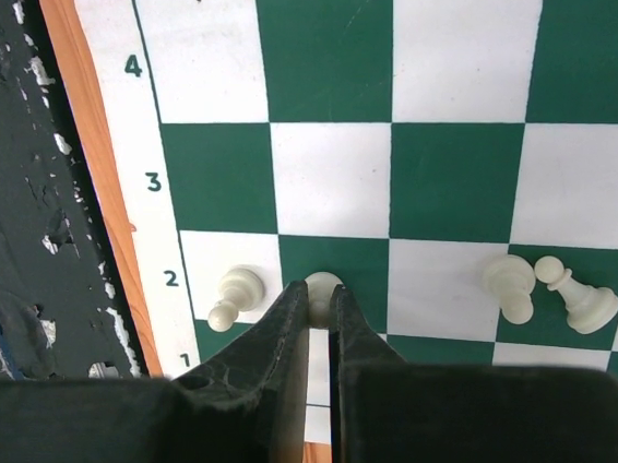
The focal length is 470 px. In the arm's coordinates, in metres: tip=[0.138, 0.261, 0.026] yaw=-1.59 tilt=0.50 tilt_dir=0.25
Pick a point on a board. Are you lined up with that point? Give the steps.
Board: at (377, 131)
Spot straight below the gripper: (326, 280)
Offset right in the picture ≈ 0.017 m
Offset up in the picture ≈ 0.049 m
Picture right, in the arm's axes = (cos(yaw), sin(yaw)) = (cos(-1.59), sin(-1.59)) = (-0.019, -1.000)
Picture up, in the arm's axes = (-sin(yaw), cos(yaw)) = (1.000, -0.019)
Move = offset right × picture right + offset up × picture up = 0.017 × (-0.019, -1.000) + 0.049 × (1.000, -0.019) = (0.049, -0.018) m
Goal = tip + move = (0.138, 0.261) + (0.049, -0.018) = (0.187, 0.243) m
Distance to move = √(0.049² + (-0.018)²) = 0.052 m
Lined up (within 0.02 m)? 0.052 ≥ 0.02, so no
